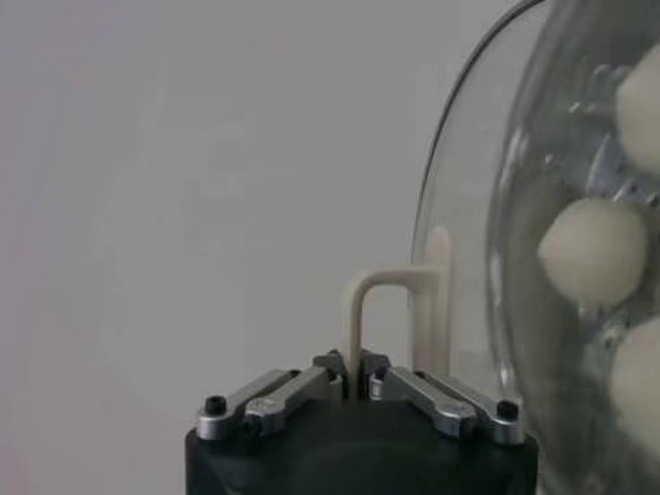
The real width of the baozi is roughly 6.6 cm.
